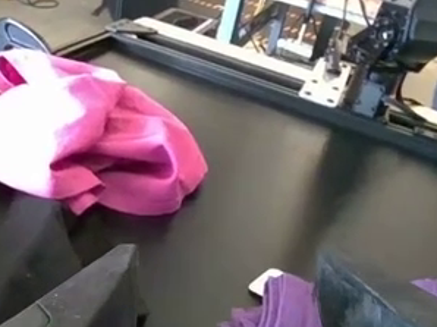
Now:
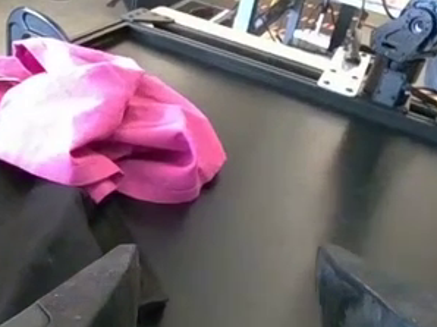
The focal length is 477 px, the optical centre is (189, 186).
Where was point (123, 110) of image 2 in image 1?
[104, 122]
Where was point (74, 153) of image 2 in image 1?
[54, 165]
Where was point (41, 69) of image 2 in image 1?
[23, 81]
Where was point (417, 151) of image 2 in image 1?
[396, 162]
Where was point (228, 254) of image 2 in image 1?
[209, 266]
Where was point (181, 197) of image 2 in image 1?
[162, 209]
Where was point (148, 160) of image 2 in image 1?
[130, 172]
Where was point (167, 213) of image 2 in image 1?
[149, 225]
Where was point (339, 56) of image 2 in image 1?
[320, 67]
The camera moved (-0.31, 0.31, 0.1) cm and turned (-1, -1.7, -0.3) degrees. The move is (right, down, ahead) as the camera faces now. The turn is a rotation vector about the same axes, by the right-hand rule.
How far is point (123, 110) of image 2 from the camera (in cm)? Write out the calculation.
Same point in image 1: (104, 122)
Lens distortion: small
Corrected for the turn = (104, 122) rotated by (1, 1.7, 0.3) degrees = (119, 113)
Shift in x = 119 − 123 = -4 px, too small to triangulate
Depth ≈ 37.8 cm
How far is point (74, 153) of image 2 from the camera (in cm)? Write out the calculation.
Same point in image 1: (54, 165)
Lens distortion: small
Corrected for the turn = (54, 165) rotated by (1, 1.7, 0.3) degrees = (69, 156)
Shift in x = 69 − 74 = -5 px, too small to triangulate
Depth ≈ 33.9 cm
